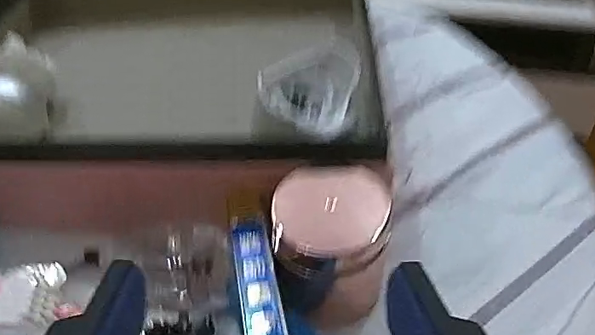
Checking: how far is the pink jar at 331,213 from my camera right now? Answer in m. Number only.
0.191

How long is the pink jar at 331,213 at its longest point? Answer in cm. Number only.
6.4

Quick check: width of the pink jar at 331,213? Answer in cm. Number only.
4.1

